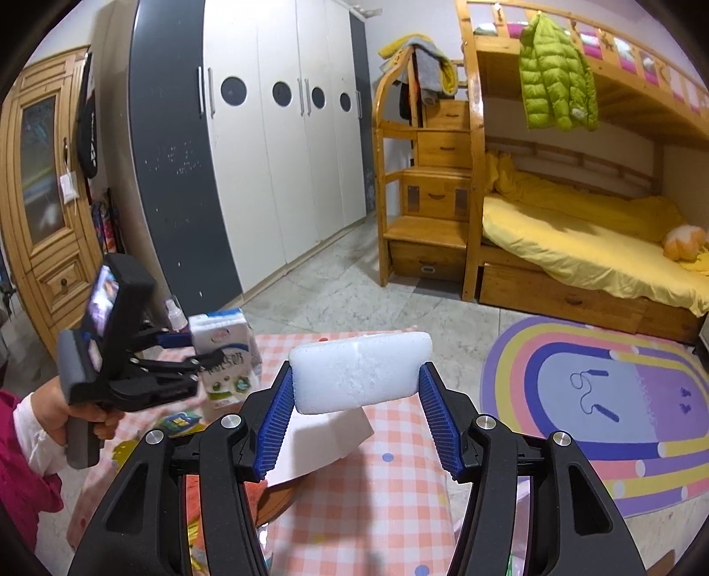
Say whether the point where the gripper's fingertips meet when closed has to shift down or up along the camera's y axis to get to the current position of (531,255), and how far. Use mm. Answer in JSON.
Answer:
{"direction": "up", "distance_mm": 225}

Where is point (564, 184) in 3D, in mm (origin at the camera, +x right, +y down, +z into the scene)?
(1757, -992, 1681)

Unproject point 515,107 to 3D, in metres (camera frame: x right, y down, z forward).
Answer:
(1.350, -1.669, 1.616)

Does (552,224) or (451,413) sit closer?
(451,413)

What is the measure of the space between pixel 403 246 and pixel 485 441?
134.9cm

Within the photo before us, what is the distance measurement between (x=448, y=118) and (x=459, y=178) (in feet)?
2.707

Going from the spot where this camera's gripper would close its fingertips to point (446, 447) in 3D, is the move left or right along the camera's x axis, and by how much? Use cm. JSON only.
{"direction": "right", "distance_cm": 2.6}

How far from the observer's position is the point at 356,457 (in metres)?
0.255

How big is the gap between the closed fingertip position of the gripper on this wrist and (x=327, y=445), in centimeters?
14.3

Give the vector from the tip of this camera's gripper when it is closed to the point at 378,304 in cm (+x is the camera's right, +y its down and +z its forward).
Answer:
(9.4, -2.1, 117.4)

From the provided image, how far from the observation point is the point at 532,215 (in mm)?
1233

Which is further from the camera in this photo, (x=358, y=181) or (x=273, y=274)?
(x=358, y=181)

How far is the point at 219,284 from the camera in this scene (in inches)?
47.72

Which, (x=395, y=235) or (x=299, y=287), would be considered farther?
(x=299, y=287)

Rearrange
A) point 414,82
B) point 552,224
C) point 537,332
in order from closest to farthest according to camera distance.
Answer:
1. point 537,332
2. point 552,224
3. point 414,82

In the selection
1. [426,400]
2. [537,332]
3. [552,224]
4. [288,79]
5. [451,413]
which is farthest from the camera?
[288,79]

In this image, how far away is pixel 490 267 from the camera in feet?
3.638

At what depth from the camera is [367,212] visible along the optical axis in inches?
98.44

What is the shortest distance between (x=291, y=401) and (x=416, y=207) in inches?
60.37

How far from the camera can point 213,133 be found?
94.4 centimetres

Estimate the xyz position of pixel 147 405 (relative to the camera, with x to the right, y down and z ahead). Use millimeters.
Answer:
(-164, 81, 155)

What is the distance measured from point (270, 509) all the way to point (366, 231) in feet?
7.315

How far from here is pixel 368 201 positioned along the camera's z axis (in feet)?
8.138

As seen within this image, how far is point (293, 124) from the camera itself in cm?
138.4

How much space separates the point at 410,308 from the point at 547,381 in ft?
2.280

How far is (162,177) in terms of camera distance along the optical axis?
800 mm

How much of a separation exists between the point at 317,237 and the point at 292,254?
0.274 meters
